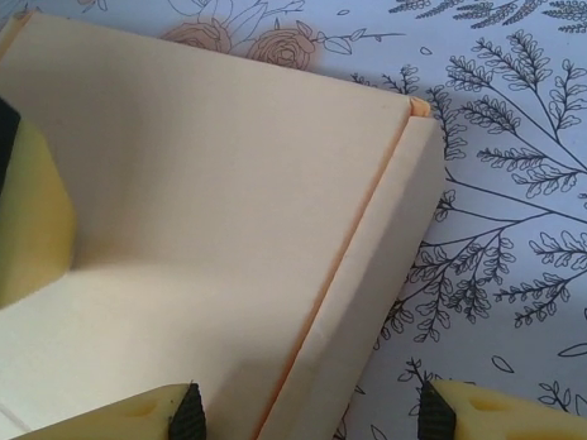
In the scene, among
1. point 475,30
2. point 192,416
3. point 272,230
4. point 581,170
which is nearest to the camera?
point 192,416

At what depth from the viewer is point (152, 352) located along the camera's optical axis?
4.24 inches

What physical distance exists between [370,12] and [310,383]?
0.131 m

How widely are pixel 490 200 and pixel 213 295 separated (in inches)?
3.15

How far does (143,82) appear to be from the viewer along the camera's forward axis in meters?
0.138

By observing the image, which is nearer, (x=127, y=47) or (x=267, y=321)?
(x=267, y=321)

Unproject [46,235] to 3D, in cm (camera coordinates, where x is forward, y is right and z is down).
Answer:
(10.3, -5.1, 0.3)

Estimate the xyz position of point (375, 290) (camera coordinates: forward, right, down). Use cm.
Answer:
(11.2, 1.9, 1.6)

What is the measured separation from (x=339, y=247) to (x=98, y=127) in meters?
0.079

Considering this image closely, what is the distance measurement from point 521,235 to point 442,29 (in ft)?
0.242

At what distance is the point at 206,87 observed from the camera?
129mm

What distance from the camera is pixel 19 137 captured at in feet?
0.296

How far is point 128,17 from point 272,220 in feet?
0.510

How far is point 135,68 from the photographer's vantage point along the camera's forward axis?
14.1 cm

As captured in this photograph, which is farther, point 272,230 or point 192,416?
point 272,230

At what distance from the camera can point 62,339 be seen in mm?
117

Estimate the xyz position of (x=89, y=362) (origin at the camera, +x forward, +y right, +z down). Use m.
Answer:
(0.113, -0.046, 0.032)

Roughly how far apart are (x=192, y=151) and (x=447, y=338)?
8.0 centimetres

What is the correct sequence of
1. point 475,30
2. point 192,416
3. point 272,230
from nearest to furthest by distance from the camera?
point 192,416 < point 272,230 < point 475,30

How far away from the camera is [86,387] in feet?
0.364

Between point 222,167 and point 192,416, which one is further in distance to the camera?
point 222,167

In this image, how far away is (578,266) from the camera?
12.2 centimetres

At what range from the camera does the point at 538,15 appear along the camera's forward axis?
14.9 centimetres
